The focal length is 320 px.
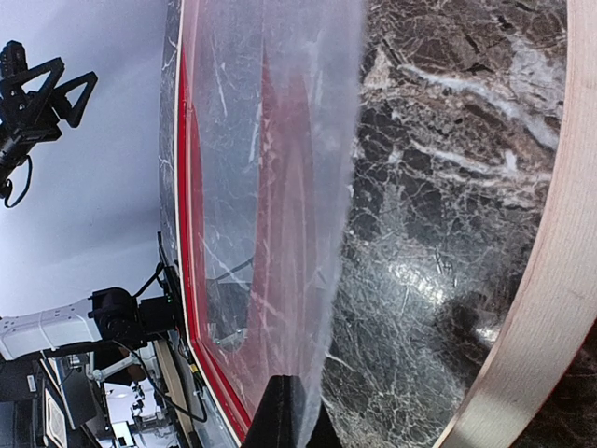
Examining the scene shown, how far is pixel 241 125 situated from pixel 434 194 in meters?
0.149

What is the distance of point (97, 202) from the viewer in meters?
0.569

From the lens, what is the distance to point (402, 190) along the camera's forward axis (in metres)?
0.097

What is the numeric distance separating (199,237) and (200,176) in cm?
6.5

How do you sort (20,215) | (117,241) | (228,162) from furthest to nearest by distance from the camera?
(117,241) → (20,215) → (228,162)

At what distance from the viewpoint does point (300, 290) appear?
0.161m

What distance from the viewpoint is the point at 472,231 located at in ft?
0.252

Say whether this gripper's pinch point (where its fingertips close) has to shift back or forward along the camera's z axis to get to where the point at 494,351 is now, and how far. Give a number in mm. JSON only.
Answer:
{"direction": "back", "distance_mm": 24}

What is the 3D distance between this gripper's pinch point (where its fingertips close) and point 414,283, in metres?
0.052

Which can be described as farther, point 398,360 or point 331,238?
point 331,238

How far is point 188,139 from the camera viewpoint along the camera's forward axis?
30.8cm

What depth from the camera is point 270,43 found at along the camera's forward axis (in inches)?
6.16

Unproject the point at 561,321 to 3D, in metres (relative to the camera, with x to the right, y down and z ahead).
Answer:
(0.057, 0.020, 0.048)

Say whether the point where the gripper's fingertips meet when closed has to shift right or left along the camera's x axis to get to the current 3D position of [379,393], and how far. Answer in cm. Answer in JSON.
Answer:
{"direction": "right", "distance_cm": 3.6}

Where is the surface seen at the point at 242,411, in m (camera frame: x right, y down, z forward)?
(-0.049, 0.191, 0.288)

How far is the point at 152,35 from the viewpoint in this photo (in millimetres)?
489

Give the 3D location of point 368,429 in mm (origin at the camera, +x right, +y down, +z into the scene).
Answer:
(36, 93, 122)

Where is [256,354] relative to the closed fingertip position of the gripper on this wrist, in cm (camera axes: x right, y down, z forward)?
(-2.6, 4.8, 13.8)

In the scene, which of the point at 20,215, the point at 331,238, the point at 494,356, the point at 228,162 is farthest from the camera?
the point at 20,215

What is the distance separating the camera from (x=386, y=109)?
0.321 ft

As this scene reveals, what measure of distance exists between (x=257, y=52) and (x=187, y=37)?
181 millimetres

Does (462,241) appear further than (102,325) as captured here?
No

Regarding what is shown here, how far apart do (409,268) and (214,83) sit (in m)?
0.217

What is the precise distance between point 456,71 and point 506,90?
0.052 feet

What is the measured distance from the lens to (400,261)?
101mm

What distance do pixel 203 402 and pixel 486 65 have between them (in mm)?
570
